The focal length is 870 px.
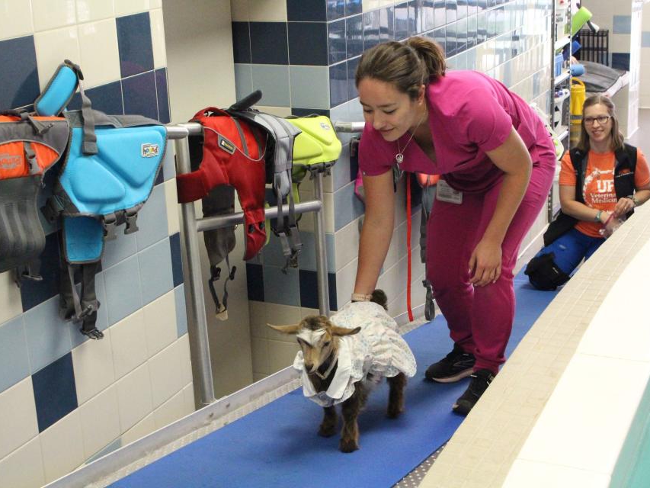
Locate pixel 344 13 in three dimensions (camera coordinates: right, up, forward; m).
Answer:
(0.08, 0.94, 3.56)

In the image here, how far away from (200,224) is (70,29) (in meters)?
0.83

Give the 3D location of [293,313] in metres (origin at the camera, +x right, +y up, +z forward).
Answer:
(-0.14, -0.31, 3.89)

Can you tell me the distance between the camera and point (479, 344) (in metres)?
3.01

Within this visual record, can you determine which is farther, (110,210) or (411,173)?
(411,173)

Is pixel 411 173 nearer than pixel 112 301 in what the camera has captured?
No

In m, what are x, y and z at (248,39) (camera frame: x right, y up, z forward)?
(-0.32, 0.85, 3.62)

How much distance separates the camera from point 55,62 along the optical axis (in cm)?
231

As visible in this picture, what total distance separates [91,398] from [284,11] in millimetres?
1745

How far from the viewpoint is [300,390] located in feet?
10.5

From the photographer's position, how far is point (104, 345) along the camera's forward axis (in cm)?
260

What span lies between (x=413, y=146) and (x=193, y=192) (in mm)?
728

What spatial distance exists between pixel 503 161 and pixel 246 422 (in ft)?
3.95

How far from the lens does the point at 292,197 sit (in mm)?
3262

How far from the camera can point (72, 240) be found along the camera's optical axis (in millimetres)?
2337

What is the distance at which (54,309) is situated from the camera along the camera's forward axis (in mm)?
2391

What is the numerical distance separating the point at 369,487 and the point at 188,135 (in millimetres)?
1213

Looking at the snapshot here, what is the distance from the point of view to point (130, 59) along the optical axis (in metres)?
2.60

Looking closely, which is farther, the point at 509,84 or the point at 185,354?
the point at 509,84

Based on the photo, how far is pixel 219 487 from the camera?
8.22ft

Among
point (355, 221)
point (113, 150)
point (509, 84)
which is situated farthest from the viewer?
point (509, 84)

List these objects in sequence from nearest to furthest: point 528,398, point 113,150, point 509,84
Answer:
1. point 528,398
2. point 113,150
3. point 509,84

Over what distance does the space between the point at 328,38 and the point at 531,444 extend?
86.5 inches
